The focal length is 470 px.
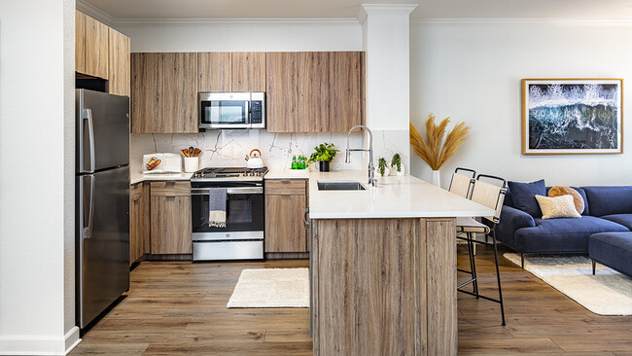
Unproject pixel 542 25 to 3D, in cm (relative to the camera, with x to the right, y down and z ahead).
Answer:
(264, -177, 551)

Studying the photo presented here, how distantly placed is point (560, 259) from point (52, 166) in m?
4.59

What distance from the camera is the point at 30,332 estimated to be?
2.83m

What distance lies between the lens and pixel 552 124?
5539mm

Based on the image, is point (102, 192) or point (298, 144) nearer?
point (102, 192)

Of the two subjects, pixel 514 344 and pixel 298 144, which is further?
pixel 298 144

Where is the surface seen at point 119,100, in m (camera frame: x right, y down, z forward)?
(-1.49, -0.58, 3.57)

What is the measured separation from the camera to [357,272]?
257cm

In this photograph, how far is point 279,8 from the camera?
16.0 feet

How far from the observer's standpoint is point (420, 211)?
2523 millimetres

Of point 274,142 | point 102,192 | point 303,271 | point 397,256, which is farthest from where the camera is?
point 274,142

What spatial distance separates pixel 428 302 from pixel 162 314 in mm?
1938

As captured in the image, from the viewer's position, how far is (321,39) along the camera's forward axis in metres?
5.44

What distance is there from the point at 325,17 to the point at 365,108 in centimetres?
114

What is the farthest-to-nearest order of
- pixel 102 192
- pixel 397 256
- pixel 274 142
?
1. pixel 274 142
2. pixel 102 192
3. pixel 397 256

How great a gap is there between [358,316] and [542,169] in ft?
13.1

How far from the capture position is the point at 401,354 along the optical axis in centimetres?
258

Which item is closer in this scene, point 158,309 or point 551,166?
point 158,309

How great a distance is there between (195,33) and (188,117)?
102 cm

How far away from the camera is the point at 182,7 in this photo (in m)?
4.80

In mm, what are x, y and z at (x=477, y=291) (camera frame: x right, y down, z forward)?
(1291, 904, 3770)

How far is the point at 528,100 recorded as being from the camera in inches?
217

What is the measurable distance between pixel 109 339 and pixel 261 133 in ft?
9.99
